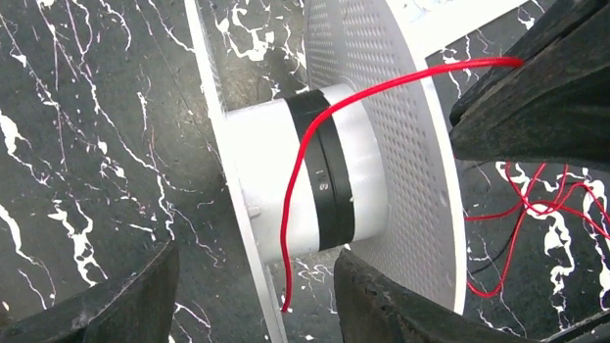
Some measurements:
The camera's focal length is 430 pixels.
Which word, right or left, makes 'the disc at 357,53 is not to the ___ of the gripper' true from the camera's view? left
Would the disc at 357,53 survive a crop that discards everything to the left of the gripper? yes
